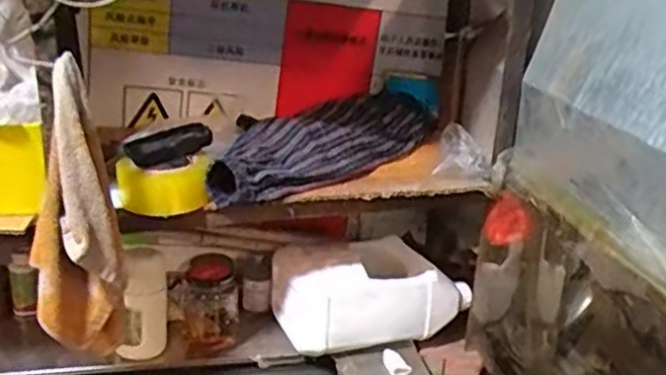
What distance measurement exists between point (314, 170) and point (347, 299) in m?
0.21

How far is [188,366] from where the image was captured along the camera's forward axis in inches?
39.25

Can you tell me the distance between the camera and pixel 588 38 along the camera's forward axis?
2.718 feet

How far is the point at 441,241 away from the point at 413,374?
0.981 feet

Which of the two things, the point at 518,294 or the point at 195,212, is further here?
the point at 518,294

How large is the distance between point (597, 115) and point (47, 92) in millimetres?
605

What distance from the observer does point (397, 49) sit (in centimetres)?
114.6

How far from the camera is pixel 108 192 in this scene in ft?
2.74

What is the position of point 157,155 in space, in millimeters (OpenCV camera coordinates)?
(-227, -42, 898)

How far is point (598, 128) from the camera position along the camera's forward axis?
765 mm

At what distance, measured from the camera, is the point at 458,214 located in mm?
1241

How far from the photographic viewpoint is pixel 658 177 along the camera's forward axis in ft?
2.20

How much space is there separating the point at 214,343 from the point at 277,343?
96 mm

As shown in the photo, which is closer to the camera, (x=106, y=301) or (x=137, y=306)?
(x=106, y=301)

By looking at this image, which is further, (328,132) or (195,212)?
(328,132)

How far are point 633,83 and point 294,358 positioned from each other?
2.002ft

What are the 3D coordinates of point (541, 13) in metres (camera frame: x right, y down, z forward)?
(0.274, -0.229, 0.909)

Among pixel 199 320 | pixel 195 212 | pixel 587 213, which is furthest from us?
pixel 199 320

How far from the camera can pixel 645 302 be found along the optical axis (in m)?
0.71

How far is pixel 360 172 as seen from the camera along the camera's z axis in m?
1.01

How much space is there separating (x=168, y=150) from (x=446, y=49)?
0.47m

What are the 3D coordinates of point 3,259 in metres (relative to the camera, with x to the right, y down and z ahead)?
(-0.500, 0.109, 1.051)

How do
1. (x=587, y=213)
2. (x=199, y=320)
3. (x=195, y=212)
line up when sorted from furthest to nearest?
(x=199, y=320), (x=195, y=212), (x=587, y=213)
